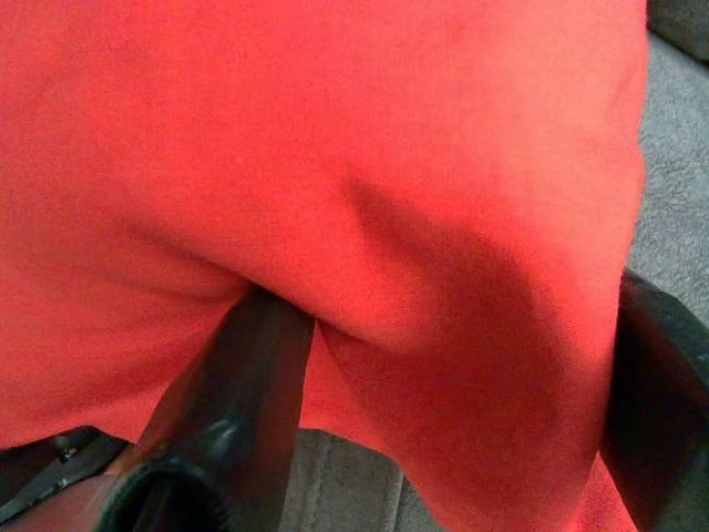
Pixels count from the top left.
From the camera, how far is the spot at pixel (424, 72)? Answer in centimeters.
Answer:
6 centimeters
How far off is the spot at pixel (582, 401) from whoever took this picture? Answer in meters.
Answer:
0.07 meters
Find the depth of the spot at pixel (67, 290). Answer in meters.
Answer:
0.09 meters
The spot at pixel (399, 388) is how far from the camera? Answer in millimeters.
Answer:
84 millimeters
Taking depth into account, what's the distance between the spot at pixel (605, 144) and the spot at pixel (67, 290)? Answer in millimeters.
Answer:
106 millimeters
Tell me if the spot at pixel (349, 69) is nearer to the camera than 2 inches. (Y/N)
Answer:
N
